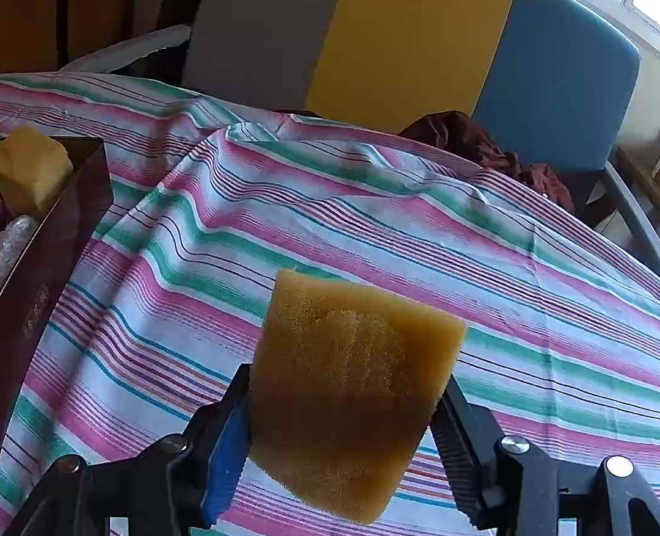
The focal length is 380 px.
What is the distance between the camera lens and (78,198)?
20.6 cm

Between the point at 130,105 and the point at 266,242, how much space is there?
29.3cm

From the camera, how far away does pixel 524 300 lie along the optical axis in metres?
0.295

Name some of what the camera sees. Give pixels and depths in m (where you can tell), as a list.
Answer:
- pale yellow sponge block [33, 170]: 0.175 m
- clear crumpled wrapper [5, 246]
- yellow-brown square sponge [350, 387]: 0.098 m

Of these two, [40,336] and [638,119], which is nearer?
[40,336]

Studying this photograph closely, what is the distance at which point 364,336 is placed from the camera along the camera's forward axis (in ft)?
0.324

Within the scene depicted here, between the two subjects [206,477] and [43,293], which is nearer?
[206,477]

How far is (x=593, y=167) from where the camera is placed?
735 millimetres

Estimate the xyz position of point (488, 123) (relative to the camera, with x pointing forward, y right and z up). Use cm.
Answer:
(75.9, 36.1, 33.2)

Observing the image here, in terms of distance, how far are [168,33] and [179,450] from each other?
3.250 feet

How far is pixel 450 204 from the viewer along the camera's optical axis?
336 millimetres

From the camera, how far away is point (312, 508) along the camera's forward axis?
153 millimetres

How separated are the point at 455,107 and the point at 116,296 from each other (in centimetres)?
79.4

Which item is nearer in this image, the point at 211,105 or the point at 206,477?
the point at 206,477

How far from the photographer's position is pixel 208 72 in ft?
2.825

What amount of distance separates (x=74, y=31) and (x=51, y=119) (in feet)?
2.886

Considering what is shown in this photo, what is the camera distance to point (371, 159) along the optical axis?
0.353 m

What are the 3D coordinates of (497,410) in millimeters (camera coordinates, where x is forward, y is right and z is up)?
(216, 109, -93)
